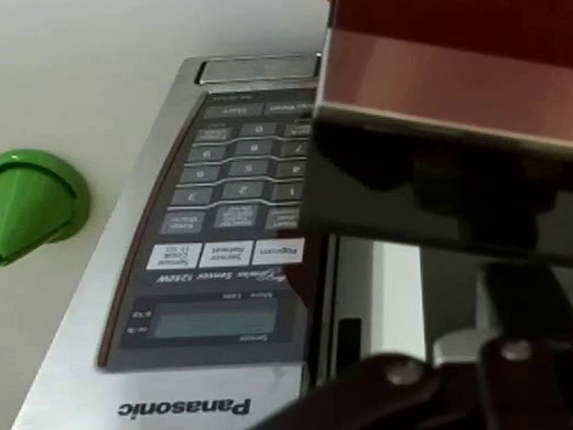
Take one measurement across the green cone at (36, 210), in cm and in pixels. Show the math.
Actual size ≈ 6.2 cm
Endpoints: (27, 149), (42, 246)
Size in the image = √((42 - 27)² + (246 - 149)²) = 98 px
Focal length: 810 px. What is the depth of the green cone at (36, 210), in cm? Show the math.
Distance = focal length · actual size / size in the image = 810 · 6.2 / 98 = 51.2 cm
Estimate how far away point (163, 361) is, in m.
0.259
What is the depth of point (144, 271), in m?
0.298
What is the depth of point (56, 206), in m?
0.512
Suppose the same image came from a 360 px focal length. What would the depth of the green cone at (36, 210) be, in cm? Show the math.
Distance = focal length · actual size / size in the image = 360 · 6.2 / 98 = 22.8 cm
